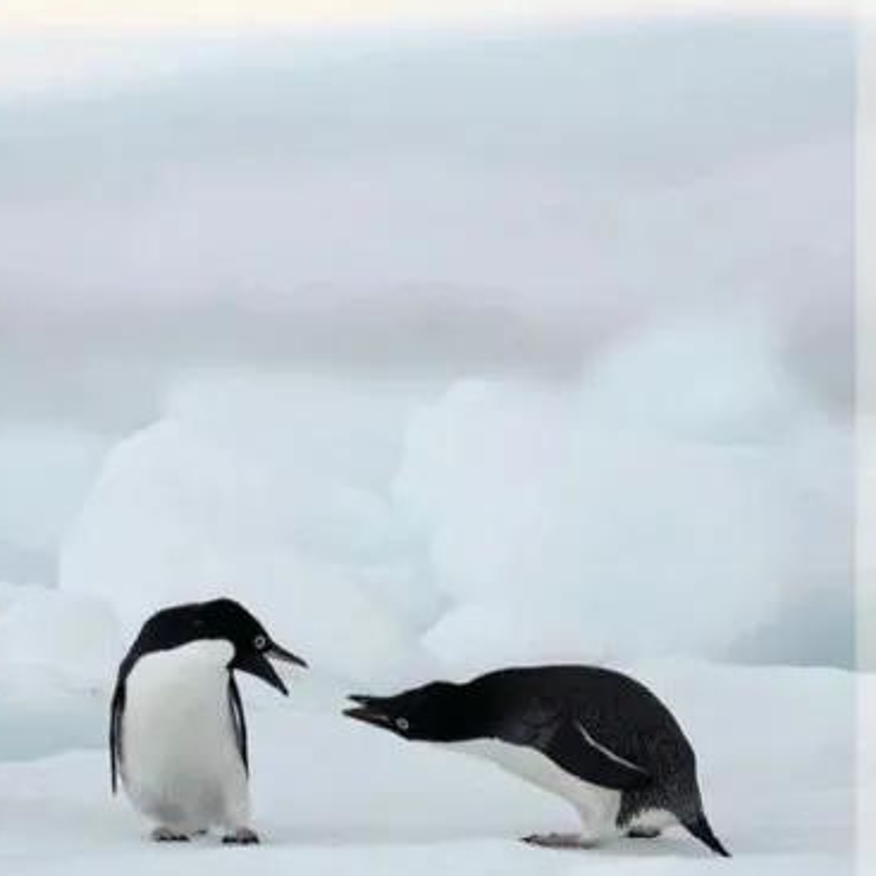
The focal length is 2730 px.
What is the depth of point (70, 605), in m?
4.549
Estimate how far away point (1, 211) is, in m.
4.570
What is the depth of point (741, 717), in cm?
460.7
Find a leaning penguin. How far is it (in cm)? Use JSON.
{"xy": [566, 743], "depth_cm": 459.1}
